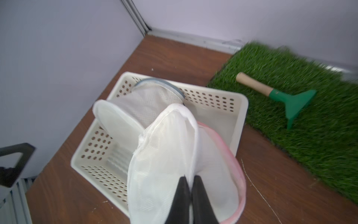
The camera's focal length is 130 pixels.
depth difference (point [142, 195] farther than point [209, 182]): 1.7 in.
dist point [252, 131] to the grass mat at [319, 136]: 4.3 in.
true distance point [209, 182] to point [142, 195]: 3.6 in.
